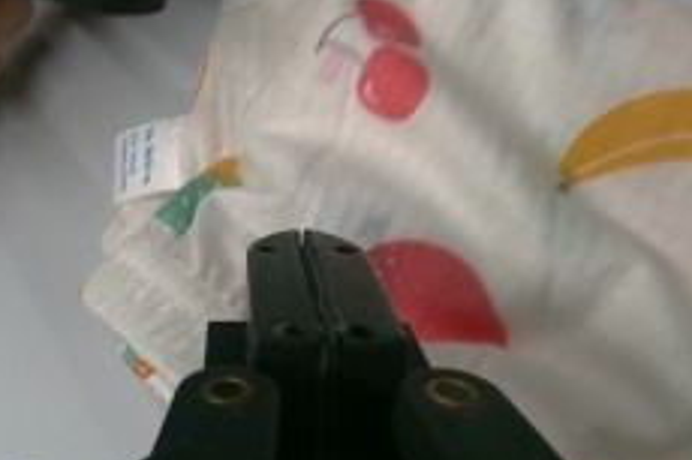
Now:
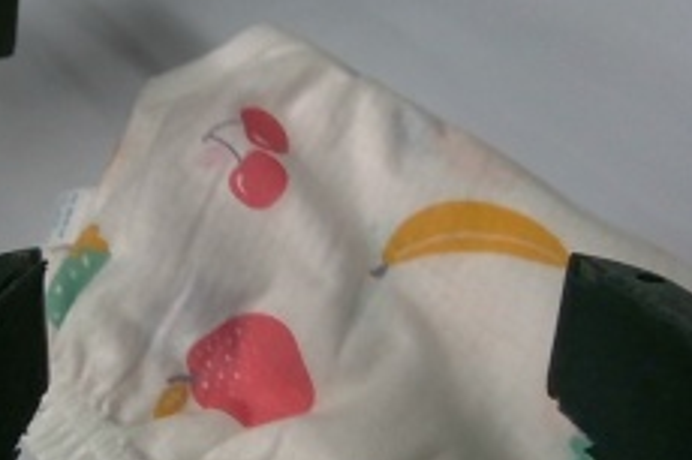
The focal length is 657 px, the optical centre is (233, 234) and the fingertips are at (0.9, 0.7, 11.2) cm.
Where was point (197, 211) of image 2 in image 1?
[323, 134]
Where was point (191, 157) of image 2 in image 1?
[305, 71]
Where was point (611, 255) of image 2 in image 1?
out of view
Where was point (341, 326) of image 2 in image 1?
[528, 253]
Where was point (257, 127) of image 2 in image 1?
[380, 18]
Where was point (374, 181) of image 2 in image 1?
[542, 76]
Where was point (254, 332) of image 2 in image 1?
[411, 262]
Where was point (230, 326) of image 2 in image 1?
[377, 254]
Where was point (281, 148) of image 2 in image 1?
[413, 41]
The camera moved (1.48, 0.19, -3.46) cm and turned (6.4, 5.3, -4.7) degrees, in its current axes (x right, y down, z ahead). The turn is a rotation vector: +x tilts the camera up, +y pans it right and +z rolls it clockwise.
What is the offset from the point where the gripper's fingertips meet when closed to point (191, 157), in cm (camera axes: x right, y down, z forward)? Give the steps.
Match in image 1: (305, 71)
Lens distortion: small
Corrected for the turn = (305, 71) rotated by (-6.4, -5.3, 4.7) degrees = (253, 152)
Shift in x = 253 - 191 = 62 px
Pixels from centre = 253 - 233 = 20 px
Depth = (focal length * move right - pixels from centre * move ahead) / shift = (657 * 1.48 - 20 * (-3.46)) / 62 = (972.36 - (-69.2)) / 62 = 1041.56 / 62 = 16.8 cm
Right of the camera = (x - centre x) * depth / focal length = (191 - 233) * 16.8 / 657 = -1.1 cm
Down from the camera = (y - centre y) * depth / focal length = (157 - 234) * 16.8 / 657 = -2.0 cm
Offset = (right, down, depth) - fingertips = (-1.1, -2.0, 16.8) - (0.9, 0.7, 11.2) = (-2.0, -2.7, 5.6) cm
Between the fingers? no
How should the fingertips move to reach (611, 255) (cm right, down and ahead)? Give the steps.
Match in image 1: out of view, so can't triangulate
Depth by eye ~ 15.1 cm
Right of the camera = (x - centre x) * depth / focal length = (611 - 233) * 15.1 / 657 = 8.7 cm
Down from the camera = (y - centre y) * depth / focal length = (255 - 234) * 15.1 / 657 = 0.5 cm
Offset = (right, down, depth) - fingertips = (8.7, 0.5, 15.1) - (0.9, 0.7, 11.2) = (7.8, -0.2, 3.9) cm
Between the fingers? no
